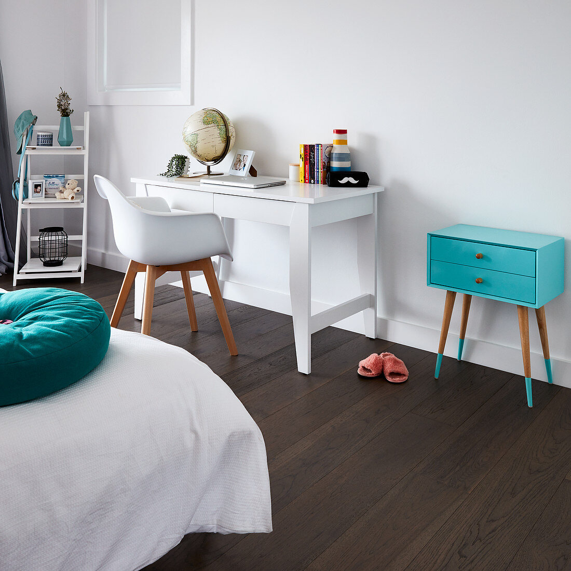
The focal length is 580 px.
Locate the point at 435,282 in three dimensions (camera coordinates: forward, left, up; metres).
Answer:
(2.18, -0.57, 0.01)

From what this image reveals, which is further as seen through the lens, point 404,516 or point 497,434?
point 497,434

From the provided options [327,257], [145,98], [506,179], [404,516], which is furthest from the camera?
[145,98]

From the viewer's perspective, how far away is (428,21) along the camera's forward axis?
2291 mm

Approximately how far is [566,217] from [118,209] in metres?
1.73

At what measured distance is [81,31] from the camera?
374 centimetres

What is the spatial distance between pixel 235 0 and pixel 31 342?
243 centimetres

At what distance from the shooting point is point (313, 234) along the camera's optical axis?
9.30 ft

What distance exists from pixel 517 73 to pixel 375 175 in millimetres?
702

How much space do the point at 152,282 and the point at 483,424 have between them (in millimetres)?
1388

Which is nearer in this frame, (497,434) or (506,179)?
(497,434)

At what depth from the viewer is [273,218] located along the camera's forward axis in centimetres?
232

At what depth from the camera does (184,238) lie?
7.63 feet

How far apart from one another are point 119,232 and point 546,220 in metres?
1.69

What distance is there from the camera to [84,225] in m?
3.64

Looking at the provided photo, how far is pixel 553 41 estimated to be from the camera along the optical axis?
2025 millimetres

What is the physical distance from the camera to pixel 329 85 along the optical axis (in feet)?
8.61

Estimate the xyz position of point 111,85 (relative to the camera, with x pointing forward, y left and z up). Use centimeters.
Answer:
(365, 110, 126)

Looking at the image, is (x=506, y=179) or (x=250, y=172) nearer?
(x=506, y=179)

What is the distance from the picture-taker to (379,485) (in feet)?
5.21

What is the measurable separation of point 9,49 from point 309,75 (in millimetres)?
2146

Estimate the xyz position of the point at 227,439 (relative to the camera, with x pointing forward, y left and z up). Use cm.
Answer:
(114, 12, -31)

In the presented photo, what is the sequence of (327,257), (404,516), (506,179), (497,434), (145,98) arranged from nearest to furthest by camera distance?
(404,516)
(497,434)
(506,179)
(327,257)
(145,98)
